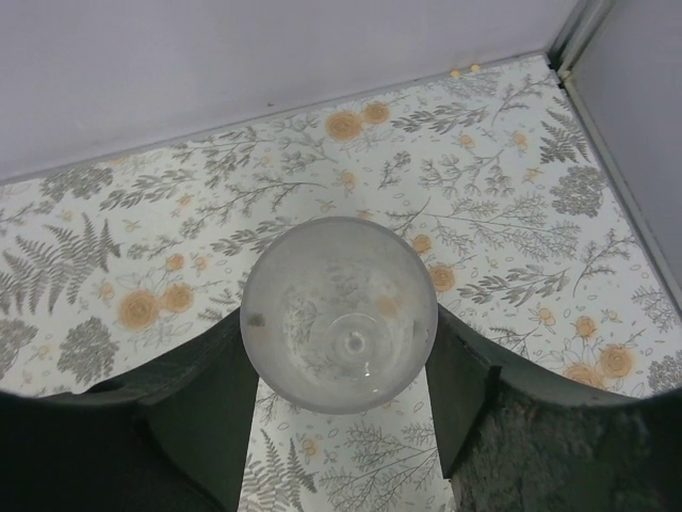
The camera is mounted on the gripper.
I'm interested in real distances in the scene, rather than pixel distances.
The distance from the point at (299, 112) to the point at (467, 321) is 11.6 in.
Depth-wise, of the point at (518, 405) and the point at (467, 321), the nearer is the point at (518, 405).
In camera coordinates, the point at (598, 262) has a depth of 16.3 in.
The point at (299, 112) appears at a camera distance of 18.8 in.
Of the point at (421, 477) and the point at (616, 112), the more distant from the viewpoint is the point at (616, 112).
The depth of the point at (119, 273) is 16.8 in.
